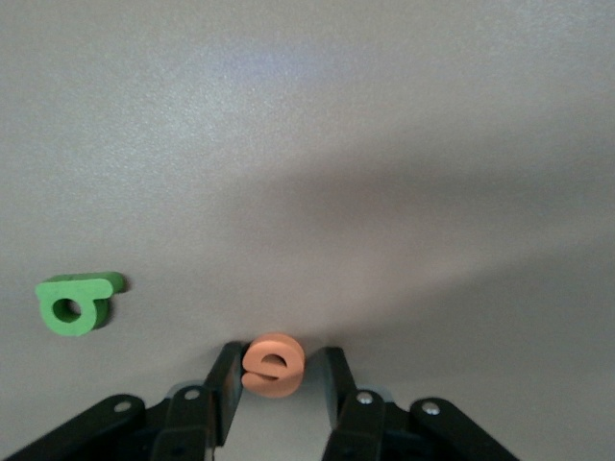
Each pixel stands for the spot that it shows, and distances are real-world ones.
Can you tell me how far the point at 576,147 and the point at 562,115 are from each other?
0.042 ft

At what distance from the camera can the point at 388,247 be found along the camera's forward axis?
5.69 inches

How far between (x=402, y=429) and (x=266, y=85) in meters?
0.122

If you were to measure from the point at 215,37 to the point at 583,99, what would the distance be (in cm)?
13.3

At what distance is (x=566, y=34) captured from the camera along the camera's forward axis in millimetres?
127

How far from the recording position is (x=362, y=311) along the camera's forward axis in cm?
15.0

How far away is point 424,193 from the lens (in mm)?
140

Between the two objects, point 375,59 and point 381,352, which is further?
point 381,352

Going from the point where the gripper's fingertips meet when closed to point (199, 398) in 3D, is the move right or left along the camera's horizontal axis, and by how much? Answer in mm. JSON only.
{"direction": "left", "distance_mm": 24}

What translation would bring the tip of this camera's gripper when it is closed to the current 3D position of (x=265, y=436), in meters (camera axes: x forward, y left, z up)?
(0.000, 0.009, -0.031)

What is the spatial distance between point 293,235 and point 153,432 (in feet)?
0.260

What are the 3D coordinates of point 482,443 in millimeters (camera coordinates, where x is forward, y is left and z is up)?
(94, -44, -54)

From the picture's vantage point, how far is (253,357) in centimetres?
14.8

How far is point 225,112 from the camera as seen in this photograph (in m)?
0.138

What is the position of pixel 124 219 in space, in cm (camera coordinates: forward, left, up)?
(14.8, 7.4, 0.5)

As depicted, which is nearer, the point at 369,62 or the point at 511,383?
the point at 369,62

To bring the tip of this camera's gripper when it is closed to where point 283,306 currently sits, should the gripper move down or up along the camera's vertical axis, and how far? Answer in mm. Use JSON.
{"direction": "up", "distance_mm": 29}

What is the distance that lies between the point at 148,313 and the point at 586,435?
191 mm

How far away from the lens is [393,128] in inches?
5.36

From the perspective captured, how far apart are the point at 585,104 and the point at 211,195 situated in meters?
0.140

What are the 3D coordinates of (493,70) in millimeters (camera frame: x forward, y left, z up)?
(131, -65, 57)

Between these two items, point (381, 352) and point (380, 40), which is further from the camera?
point (381, 352)

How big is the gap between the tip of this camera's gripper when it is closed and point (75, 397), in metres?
0.096

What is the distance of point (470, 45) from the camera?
12.9 centimetres

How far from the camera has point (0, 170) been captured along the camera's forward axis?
14.7 centimetres
